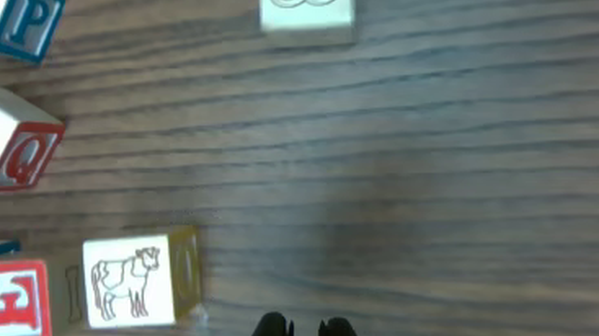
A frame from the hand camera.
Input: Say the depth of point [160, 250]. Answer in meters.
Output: 0.178 meters
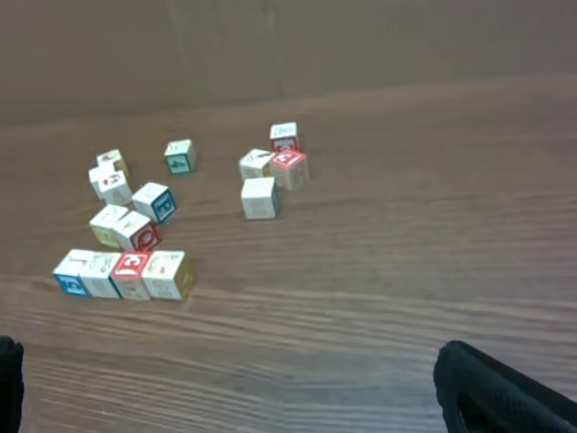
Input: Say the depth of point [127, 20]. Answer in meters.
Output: 0.588 meters
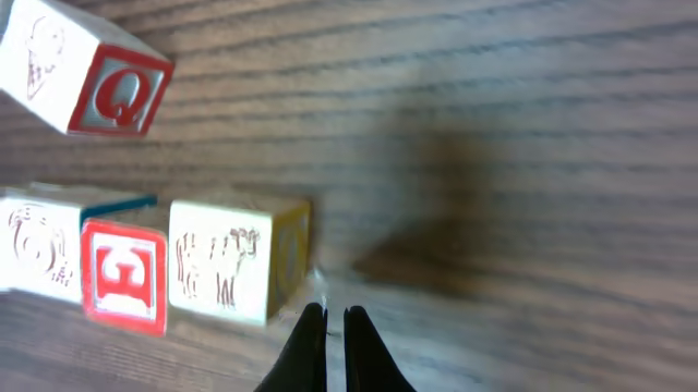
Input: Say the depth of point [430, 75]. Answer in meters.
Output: 0.103 meters
